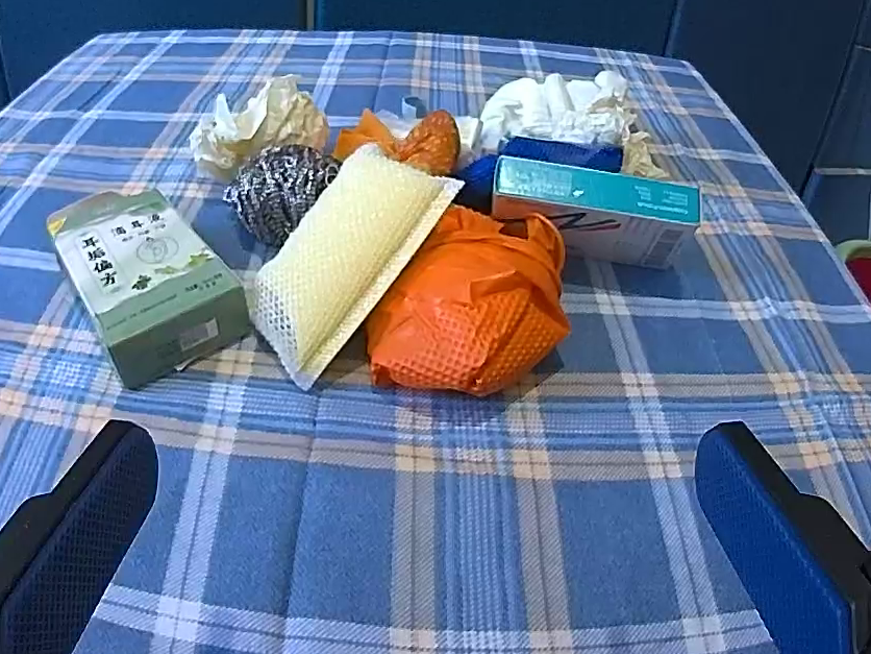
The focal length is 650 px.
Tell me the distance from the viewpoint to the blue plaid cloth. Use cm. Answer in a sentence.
Measured from the camera, the blue plaid cloth is 15.5 cm away.
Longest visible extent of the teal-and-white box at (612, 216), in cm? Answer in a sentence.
At its longest, the teal-and-white box at (612, 216) measures roughly 8.7 cm.
